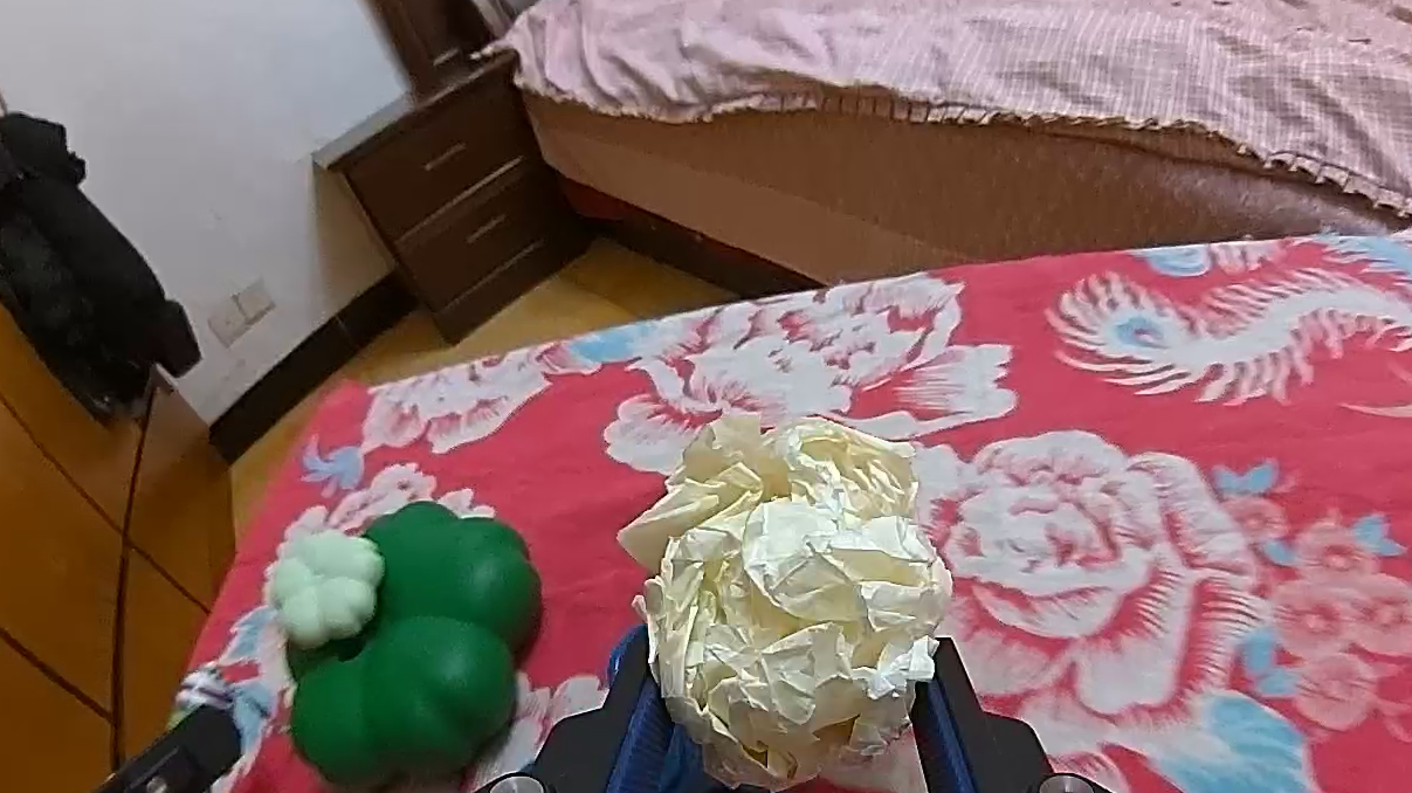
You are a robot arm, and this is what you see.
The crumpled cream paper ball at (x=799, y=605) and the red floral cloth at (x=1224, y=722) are 10.3 centimeters apart.
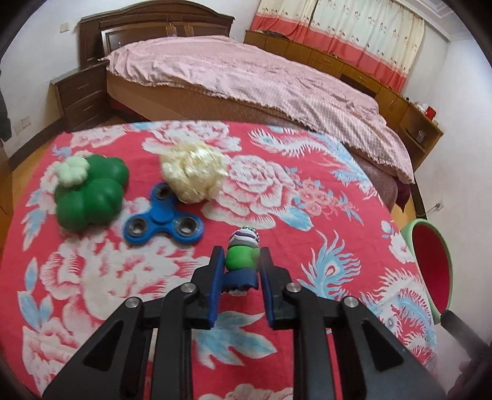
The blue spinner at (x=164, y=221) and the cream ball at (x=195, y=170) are 5.0 centimeters apart.
